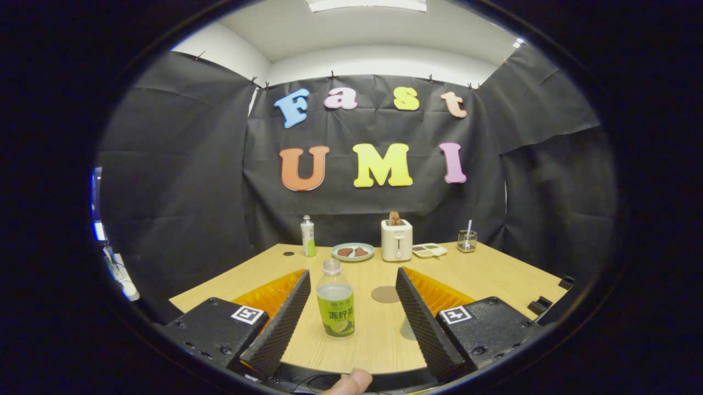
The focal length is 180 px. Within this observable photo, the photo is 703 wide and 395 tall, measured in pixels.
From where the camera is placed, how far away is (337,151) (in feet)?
3.336

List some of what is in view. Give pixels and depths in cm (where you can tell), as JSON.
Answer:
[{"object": "straw", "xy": [469, 226], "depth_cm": 74.5}, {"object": "clear juice bottle", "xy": [334, 304]}, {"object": "small tray", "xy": [428, 250], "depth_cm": 73.4}, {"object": "white toaster", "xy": [396, 240], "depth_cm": 67.2}, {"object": "round brown coaster", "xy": [385, 294], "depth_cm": 42.8}, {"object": "wooden table", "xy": [494, 274], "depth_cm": 40.7}]

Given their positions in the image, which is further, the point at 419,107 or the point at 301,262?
the point at 419,107

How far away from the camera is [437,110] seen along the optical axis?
1011mm

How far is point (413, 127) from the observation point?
101.9cm

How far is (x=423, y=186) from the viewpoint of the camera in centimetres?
99.3

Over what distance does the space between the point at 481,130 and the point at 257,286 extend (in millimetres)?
1628

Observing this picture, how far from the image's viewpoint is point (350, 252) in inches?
31.43

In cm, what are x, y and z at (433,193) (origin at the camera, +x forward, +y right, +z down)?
(98.7, 45.6, -4.7)

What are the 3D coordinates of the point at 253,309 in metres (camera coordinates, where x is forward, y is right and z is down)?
(0.065, -0.056, 0.068)

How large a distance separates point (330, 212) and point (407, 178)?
0.498 metres

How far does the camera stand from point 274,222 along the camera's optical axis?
968 mm

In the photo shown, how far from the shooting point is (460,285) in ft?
1.316

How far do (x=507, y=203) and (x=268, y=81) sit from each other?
2.248 metres

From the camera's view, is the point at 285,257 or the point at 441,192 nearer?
the point at 285,257

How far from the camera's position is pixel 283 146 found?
3.307 feet

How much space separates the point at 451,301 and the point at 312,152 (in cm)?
106.8
